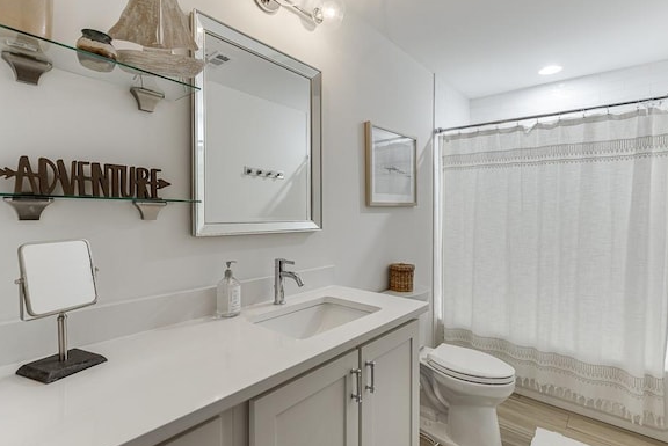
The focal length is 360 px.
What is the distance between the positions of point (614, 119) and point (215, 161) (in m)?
2.24

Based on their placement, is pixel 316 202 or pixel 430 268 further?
pixel 430 268

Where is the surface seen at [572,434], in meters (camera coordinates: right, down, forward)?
(1.35, 1.20, 2.02)

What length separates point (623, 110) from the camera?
2178 millimetres

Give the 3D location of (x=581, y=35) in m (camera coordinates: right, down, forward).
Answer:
(1.48, -1.12, 2.09)

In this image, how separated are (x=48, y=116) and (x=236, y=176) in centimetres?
58

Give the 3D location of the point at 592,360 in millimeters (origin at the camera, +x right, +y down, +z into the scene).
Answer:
(1574, 840, 2164)

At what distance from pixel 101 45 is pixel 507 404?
9.03 feet

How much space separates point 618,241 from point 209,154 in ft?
7.44

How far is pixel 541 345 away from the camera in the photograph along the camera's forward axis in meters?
2.34

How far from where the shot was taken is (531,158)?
2.36 meters

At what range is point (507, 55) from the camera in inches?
93.6

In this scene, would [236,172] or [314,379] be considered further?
[236,172]

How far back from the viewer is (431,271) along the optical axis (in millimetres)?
2720

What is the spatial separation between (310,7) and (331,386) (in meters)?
1.59

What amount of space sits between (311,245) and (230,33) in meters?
0.95

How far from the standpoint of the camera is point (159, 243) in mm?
1175

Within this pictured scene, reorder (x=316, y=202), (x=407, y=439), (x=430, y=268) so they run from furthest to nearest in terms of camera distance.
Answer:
(x=430, y=268), (x=316, y=202), (x=407, y=439)

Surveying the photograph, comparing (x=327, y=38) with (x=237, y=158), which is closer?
(x=237, y=158)

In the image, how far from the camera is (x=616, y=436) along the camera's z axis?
2.02m

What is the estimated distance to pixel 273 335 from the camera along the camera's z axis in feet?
3.56

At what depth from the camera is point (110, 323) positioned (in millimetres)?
1050

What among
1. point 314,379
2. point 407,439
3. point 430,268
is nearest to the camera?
point 314,379
